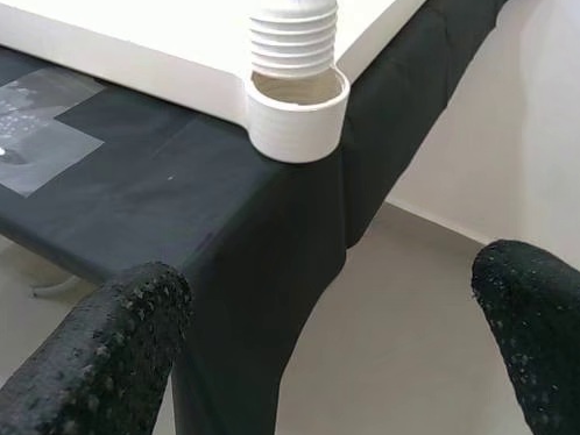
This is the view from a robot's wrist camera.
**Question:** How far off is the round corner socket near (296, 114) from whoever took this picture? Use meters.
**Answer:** 0.243 m

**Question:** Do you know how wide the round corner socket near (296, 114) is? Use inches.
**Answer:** 2.1 in

